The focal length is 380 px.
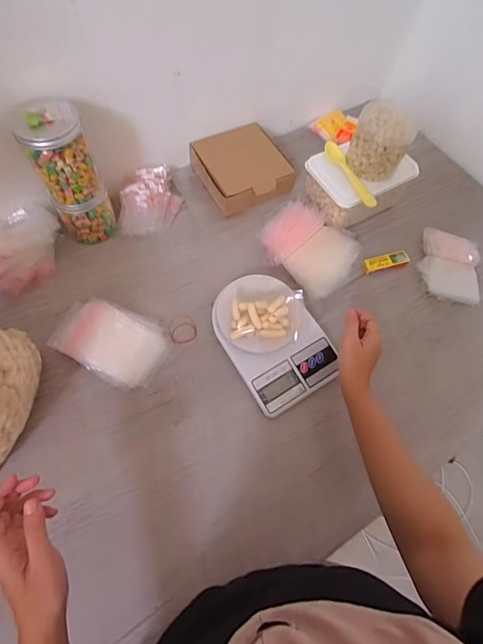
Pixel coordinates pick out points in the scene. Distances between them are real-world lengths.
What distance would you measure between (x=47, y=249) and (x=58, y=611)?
54.1 centimetres

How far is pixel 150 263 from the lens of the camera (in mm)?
698

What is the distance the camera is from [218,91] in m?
0.78

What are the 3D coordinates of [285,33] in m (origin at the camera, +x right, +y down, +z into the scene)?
(0.091, -0.608, 0.741)

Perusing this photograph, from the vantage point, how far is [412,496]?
434 mm

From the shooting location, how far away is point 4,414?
0.46m

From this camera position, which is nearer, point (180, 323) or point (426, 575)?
point (426, 575)

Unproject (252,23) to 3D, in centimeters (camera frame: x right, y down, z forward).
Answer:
(2.2, -60.9, 71.4)

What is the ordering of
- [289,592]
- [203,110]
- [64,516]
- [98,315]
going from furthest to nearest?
[203,110]
[98,315]
[64,516]
[289,592]

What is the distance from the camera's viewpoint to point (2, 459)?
0.52 metres

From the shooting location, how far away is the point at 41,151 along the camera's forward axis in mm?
508

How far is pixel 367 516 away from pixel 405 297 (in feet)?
1.22

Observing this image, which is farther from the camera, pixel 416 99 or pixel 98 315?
pixel 416 99

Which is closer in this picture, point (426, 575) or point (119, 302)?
point (426, 575)

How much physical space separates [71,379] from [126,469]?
0.16 metres

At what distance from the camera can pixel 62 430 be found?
0.57 metres

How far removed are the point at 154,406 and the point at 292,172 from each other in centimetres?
50.7

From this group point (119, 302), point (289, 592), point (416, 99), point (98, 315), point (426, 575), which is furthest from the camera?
point (416, 99)

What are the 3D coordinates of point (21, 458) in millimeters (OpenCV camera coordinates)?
(-306, 187, 541)

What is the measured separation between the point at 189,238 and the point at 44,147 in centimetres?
28.9

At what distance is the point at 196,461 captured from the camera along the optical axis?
1.855 feet

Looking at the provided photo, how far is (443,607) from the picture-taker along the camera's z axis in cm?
37.9

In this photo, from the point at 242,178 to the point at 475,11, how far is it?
0.54 m
